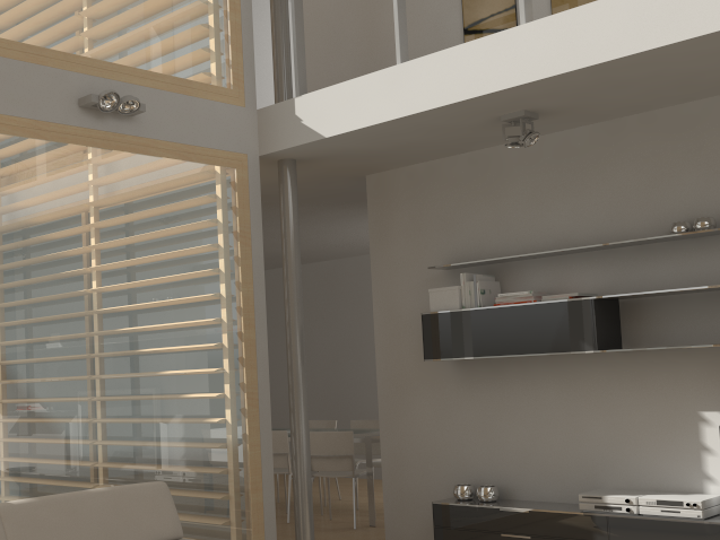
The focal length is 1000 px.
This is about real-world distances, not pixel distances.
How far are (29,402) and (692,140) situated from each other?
382 cm

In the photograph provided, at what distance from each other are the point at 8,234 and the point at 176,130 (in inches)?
51.8

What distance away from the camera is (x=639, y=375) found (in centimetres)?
583

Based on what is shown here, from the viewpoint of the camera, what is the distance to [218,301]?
19.6 feet

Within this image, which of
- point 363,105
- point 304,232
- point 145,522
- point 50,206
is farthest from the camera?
point 304,232

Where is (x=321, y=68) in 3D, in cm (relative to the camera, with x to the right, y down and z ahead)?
(-29, -151, 756)

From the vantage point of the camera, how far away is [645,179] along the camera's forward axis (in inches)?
231

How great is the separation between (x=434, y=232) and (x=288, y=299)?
3.69 feet

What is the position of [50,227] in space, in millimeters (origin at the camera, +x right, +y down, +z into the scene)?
(-1620, -223, 5148)

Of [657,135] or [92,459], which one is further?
[657,135]

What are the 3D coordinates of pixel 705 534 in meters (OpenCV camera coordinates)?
(1.76, 1.36, 5.24)

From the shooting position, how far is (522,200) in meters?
6.38

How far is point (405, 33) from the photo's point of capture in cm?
576

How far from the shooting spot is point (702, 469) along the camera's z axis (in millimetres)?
5571

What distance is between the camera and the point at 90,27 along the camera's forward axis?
5.49 meters

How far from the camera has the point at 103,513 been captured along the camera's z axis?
4229 mm

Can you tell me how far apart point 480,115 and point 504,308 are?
46.1 inches

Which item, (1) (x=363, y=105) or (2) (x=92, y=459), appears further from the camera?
(1) (x=363, y=105)

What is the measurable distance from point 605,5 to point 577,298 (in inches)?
66.1

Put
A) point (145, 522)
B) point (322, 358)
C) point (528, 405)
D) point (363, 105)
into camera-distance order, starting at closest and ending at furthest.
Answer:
point (145, 522) < point (363, 105) < point (528, 405) < point (322, 358)

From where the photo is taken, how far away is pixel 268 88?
1073cm

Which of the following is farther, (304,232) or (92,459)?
(304,232)

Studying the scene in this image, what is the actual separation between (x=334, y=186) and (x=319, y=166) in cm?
79
